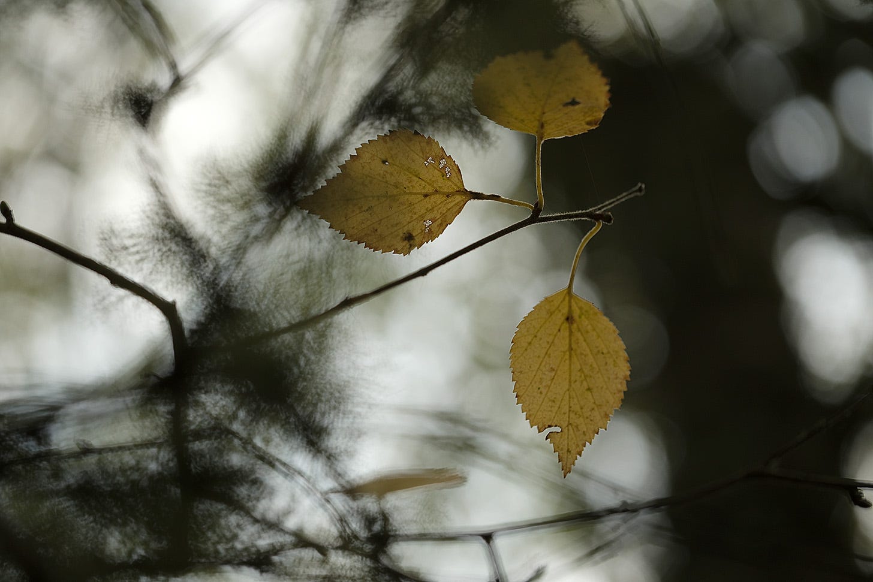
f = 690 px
Input: Find the distance between the leaf petiole seen at (x=539, y=172) and the camera. (in mm) No need to be exact.
Output: 163 millimeters.
Input: How long is the leaf petiole seen at (x=539, y=172)? (in mm) No need to be exact.
Output: 18 millimeters.
